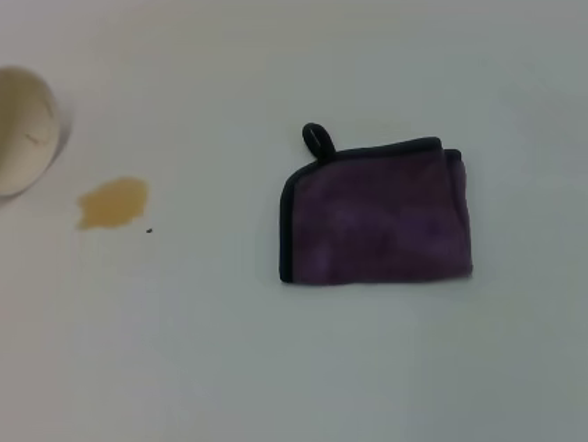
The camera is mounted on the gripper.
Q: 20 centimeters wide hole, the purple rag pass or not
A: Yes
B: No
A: A
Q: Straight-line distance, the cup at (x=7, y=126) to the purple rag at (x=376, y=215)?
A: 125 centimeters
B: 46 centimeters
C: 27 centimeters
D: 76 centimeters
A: C
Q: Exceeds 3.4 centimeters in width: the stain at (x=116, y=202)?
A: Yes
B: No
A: A
